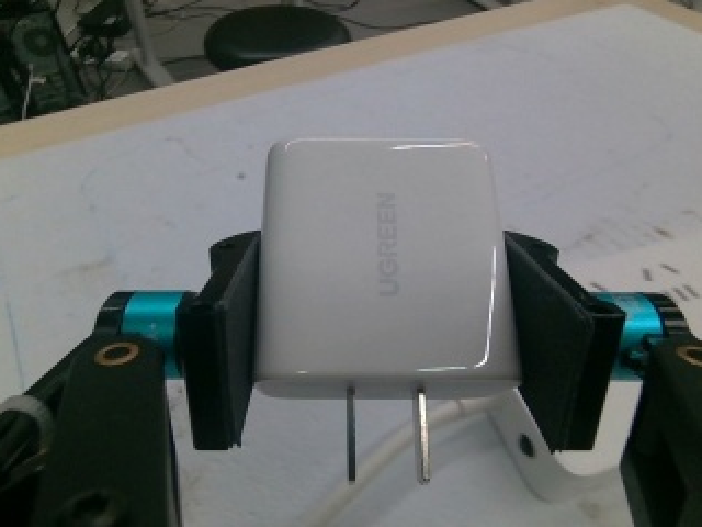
Find the distance between the spot at (628, 51) and the camera. Report lengths in cm.
=> 47.7 centimetres
Check if the spot at (178, 62) is closer to camera than the spot at (352, 82).
=> no
Figure out whether the spot at (632, 34) or the spot at (380, 69) is nearer the camera.
=> the spot at (380, 69)
In this picture, how far from the camera is the spot at (141, 51)? Report lengths in cm.
=> 169.4 centimetres
Based on this photo, what's the distance between the spot at (352, 82) and the spot at (178, 62)? Report lengths in cm.
=> 187.4 centimetres
Estimate the distance from the camera to the spot at (7, 374). Report lengths in cm.
=> 21.0 centimetres
